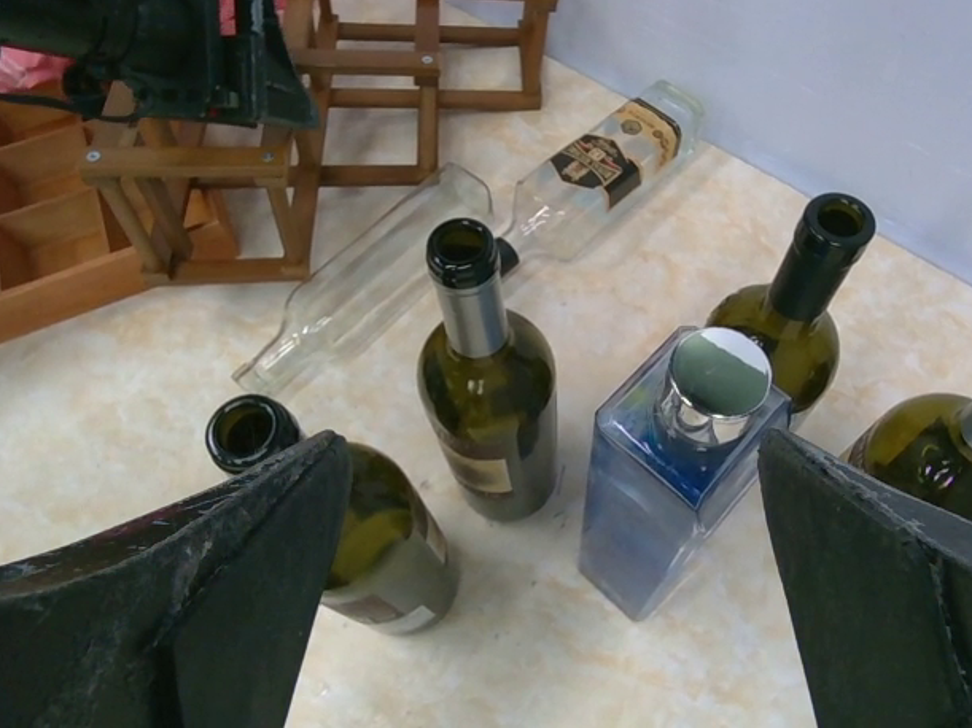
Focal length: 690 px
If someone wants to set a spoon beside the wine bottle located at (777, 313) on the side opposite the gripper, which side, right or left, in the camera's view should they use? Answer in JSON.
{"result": "right"}

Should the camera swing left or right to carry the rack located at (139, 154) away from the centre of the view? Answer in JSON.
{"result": "right"}

